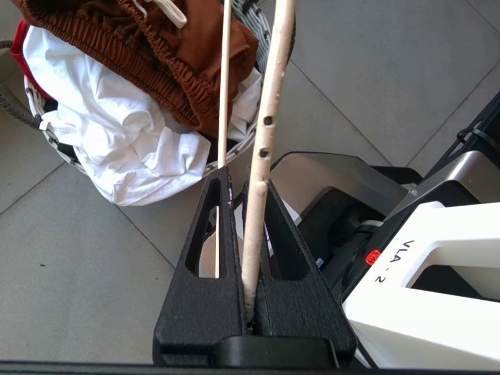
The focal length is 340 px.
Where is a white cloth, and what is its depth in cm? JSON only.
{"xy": [142, 160], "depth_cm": 45.9}
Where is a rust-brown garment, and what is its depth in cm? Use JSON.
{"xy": [163, 56], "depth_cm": 38.2}
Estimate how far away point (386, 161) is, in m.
0.922
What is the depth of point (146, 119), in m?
0.430
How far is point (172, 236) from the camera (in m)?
0.802
